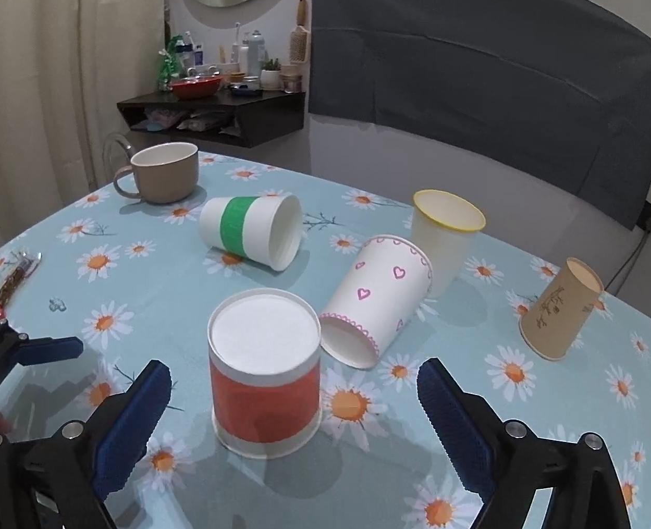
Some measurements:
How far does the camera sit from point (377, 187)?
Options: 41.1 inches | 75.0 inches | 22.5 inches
41.1 inches
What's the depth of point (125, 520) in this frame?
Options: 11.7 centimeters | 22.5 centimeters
11.7 centimeters
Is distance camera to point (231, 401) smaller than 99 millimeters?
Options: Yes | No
No
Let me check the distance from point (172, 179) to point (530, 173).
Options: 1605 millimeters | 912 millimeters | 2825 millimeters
912 millimeters
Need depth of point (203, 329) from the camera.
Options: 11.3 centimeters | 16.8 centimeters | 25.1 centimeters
25.1 centimeters
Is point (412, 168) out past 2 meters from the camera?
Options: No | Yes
No
